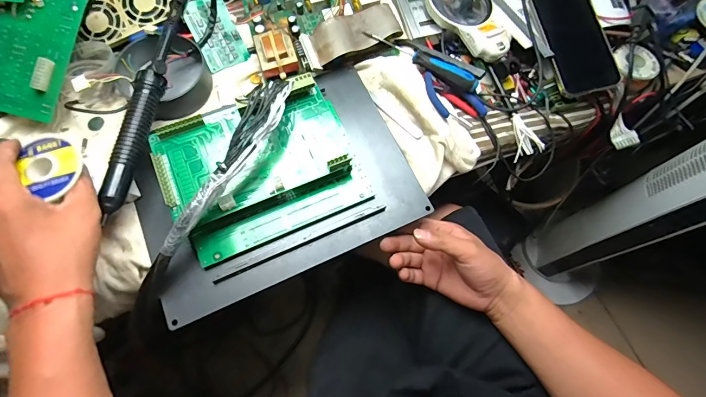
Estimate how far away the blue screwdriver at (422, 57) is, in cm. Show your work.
Opposite edges: (362, 33), (479, 82)
Physical size across the view ≈ 16.9 cm
Size in the image = √((479 − 362)² + (82 − 33)²) = 127 px
Focal length ≈ 370 px
Depth = focal length × physical size / size in the image = 370 × 16.9 / 127 = 49.2 cm
